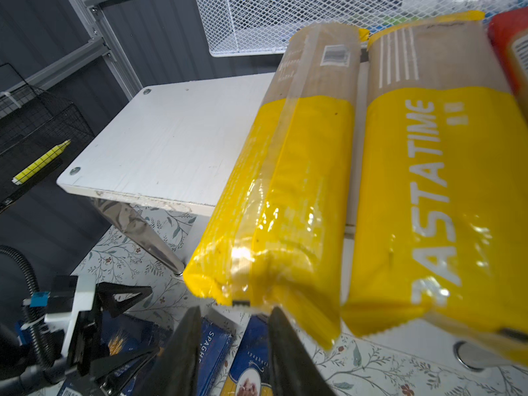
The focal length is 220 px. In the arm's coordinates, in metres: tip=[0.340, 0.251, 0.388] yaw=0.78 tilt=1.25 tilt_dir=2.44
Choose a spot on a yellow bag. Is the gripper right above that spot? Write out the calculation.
Yellow bag: at (264, 261)
Spot straight below the gripper: (232, 319)
Offset right in the picture ≈ 0.016 m
Offset up in the picture ≈ 0.023 m
Picture right, in the arm's axes = (cos(yaw), sin(yaw)) = (cos(0.78), sin(0.78)) = (0.711, 0.703)
Picture up, in the arm's axes = (-sin(yaw), cos(yaw)) = (-0.703, 0.711)
Move = offset right × picture right + offset up × picture up = 0.016 × (0.711, 0.703) + 0.023 × (-0.703, 0.711) = (-0.005, 0.028) m
Goal = tip + move = (0.340, 0.251) + (-0.005, 0.028) = (0.335, 0.279) m
Distance to move = √((-0.005)² + 0.028²) = 0.028 m
Lined up (within 0.02 m)? 0.028 ≥ 0.02, so no
